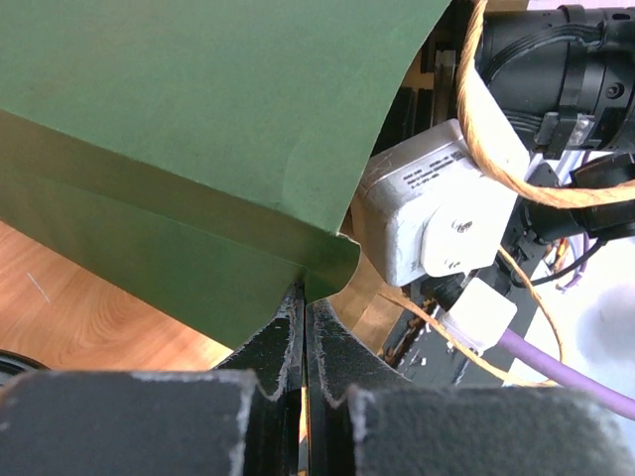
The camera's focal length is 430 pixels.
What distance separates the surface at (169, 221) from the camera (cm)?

Its depth is about 14.0cm.

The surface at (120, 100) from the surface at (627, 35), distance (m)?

About 0.178m apart.

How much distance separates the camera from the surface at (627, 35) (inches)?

6.2in from the camera.

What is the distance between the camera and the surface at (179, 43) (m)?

Around 0.127m.

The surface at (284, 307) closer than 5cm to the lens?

No.

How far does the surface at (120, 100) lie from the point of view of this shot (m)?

Looks like 0.127m.

